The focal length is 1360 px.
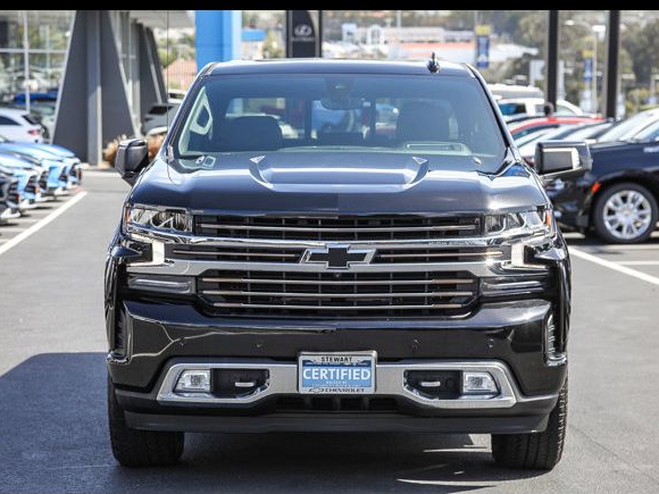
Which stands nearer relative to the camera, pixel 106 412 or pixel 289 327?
pixel 289 327

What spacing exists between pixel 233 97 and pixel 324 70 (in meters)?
0.53

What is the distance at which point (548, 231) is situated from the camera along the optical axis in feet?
19.3

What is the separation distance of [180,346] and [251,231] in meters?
0.56

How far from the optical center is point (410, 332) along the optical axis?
5.52 meters

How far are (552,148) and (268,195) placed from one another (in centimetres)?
216

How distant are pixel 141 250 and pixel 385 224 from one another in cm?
104

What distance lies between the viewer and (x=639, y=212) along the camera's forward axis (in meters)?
17.3

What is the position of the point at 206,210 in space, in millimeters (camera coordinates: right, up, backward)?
(-509, 150, -5626)

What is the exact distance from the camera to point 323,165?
6147 mm

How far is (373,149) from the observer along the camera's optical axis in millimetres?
6806

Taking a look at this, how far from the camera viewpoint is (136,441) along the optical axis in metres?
6.10

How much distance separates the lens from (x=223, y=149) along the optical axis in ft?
22.4

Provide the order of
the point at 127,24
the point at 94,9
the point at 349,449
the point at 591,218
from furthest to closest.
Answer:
the point at 127,24, the point at 94,9, the point at 591,218, the point at 349,449

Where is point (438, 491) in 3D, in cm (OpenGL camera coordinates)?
(47, -106, -591)

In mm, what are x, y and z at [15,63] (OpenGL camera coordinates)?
(-9806, 5745, -42571)

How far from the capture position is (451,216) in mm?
5602

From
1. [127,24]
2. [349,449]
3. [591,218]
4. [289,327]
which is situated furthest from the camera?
[127,24]

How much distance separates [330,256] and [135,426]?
1.12 metres

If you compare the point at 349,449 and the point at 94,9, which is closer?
the point at 349,449

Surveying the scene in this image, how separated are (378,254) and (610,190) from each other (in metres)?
12.2

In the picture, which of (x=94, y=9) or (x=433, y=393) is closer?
(x=433, y=393)

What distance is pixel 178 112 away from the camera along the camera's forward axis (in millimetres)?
6966
